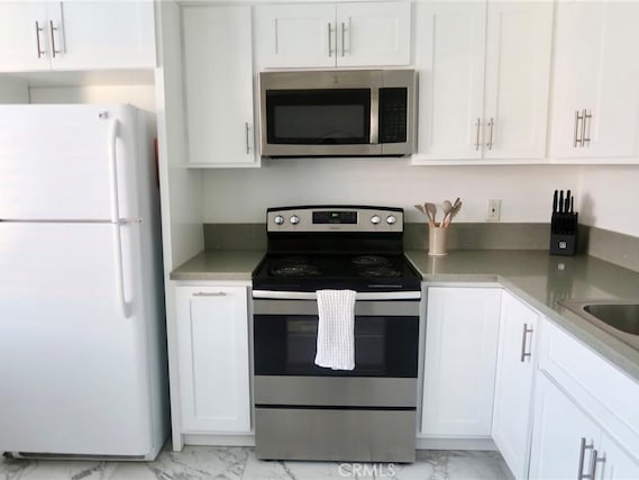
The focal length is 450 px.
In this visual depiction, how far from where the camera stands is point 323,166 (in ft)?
8.41

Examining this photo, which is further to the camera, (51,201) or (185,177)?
(185,177)

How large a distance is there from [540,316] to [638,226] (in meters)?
0.85

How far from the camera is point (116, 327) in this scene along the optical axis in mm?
1922

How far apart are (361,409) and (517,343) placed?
74 cm

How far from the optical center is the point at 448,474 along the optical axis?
2.06m

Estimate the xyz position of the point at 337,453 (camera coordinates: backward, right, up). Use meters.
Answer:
(-2.09, 0.08, -0.99)

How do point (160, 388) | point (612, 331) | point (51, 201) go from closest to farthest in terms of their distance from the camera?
point (612, 331), point (51, 201), point (160, 388)

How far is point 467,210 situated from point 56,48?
7.27 ft

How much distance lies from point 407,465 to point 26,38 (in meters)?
2.60

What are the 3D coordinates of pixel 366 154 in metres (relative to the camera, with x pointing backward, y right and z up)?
(-2.22, 0.23, 0.42)

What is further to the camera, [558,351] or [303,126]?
[303,126]

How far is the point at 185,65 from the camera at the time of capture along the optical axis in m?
2.20

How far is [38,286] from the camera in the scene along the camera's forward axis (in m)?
1.89

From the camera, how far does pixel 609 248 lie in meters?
2.27

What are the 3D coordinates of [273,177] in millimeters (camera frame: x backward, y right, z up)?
(-2579, -266, 362)

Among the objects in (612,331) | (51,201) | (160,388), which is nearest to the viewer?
(612,331)

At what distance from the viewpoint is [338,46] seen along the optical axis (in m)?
2.18

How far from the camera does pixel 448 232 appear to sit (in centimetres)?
259

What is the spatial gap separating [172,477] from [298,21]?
2205 millimetres

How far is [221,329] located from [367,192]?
113cm

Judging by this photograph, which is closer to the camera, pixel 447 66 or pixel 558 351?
pixel 558 351

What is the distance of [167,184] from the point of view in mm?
2037
